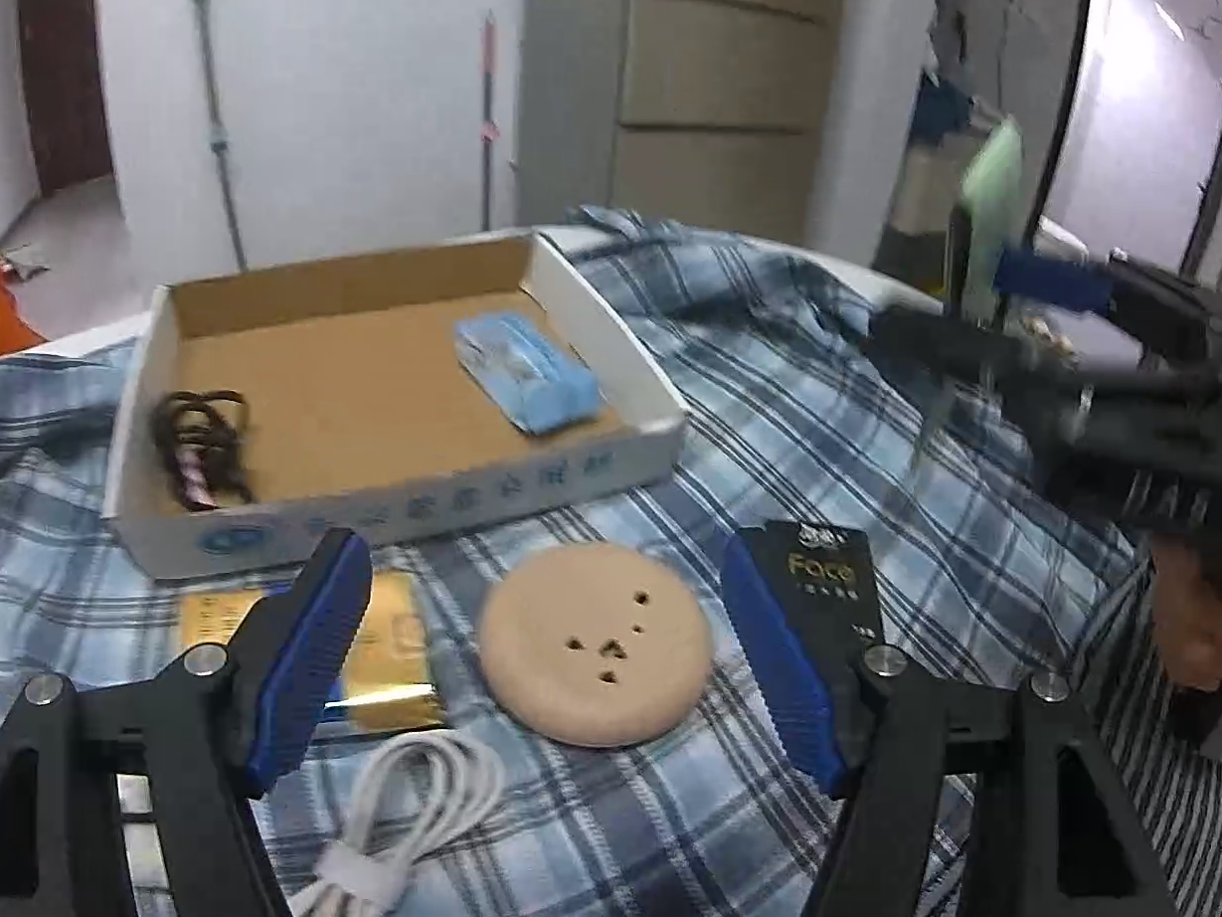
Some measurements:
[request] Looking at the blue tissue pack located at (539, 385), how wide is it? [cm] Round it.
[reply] About 4 centimeters.
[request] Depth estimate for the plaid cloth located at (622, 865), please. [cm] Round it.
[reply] About 14 centimeters.
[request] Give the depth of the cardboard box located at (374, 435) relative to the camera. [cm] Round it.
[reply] About 28 centimeters.
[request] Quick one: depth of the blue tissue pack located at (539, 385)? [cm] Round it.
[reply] About 28 centimeters.
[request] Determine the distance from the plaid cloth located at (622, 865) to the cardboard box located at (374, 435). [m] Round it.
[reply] About 0.22 meters.
